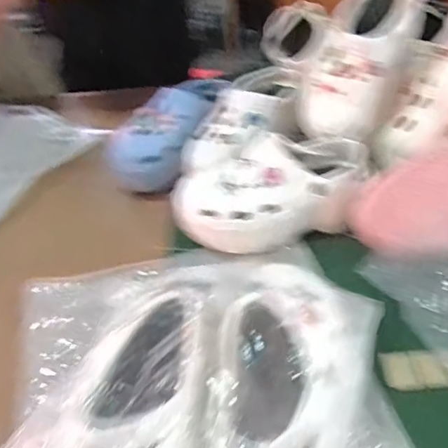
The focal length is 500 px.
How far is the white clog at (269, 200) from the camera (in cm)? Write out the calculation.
Edges: (190, 239), (362, 144)
True size: about 24.4 cm
Apparent size = sqrt((362 - 190)^2 + (239 - 144)^2) = 196 px
Depth = focal length * true size / apparent size = 500 * 24.4 / 196 = 62.2 cm
